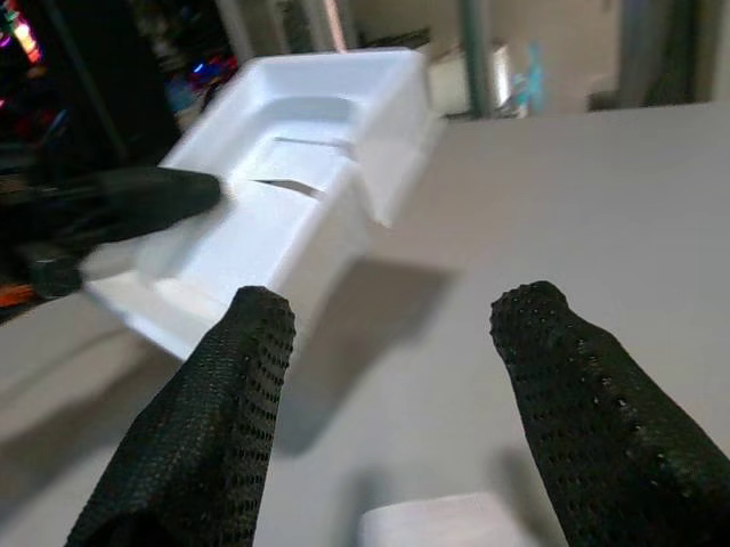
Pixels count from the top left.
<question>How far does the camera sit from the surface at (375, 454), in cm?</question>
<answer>About 18.8 cm</answer>
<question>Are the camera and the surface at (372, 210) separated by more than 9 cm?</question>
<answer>Yes</answer>
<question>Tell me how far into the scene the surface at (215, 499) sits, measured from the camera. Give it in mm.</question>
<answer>About 60 mm</answer>
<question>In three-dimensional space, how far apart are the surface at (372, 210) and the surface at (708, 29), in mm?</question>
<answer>About 1166 mm</answer>
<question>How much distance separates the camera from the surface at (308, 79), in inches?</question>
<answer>About 9.4 in</answer>
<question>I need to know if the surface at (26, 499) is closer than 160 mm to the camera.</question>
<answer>No</answer>
